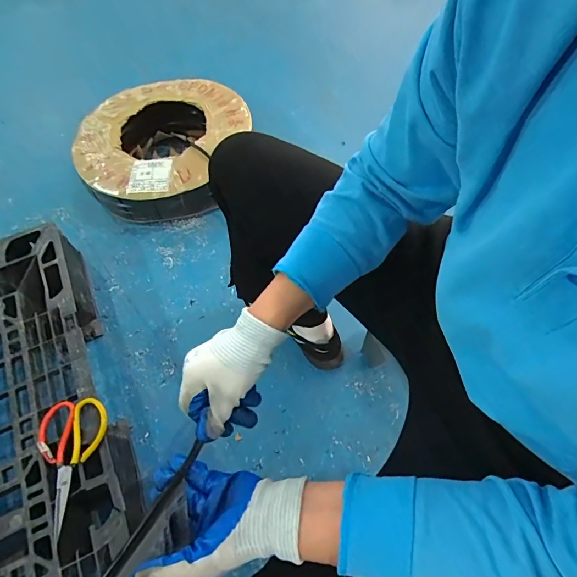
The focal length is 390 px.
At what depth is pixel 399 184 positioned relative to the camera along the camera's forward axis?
1.229 feet

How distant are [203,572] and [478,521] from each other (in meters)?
0.215

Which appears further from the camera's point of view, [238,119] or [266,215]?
[238,119]

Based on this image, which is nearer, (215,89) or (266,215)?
(266,215)

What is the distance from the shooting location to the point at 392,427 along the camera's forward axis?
76.1 cm

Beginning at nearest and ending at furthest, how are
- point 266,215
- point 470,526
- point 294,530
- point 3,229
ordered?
point 470,526
point 294,530
point 266,215
point 3,229

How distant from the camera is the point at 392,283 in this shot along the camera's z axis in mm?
515

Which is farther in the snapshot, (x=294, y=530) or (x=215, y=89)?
(x=215, y=89)

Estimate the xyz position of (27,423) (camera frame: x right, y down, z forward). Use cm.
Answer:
(-45.7, 23.6, 68.5)

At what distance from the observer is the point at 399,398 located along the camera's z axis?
0.788 m

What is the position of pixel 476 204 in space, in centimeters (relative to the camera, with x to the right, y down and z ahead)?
(13.7, -6.1, 28.4)

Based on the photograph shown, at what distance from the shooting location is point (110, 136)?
1009mm

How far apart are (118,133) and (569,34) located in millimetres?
1074

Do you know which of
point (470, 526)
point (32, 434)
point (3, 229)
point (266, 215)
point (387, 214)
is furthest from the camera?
point (3, 229)

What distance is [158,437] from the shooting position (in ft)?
2.532

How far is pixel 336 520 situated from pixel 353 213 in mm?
277

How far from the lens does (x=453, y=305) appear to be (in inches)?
12.53

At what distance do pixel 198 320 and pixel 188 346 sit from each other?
0.066 m

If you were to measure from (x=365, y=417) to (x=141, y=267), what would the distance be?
0.627 meters

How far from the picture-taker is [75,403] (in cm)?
69.0

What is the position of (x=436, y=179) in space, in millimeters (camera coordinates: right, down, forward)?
(130, -96, 346)

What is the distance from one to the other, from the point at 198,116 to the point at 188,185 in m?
0.323

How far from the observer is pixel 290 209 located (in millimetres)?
585
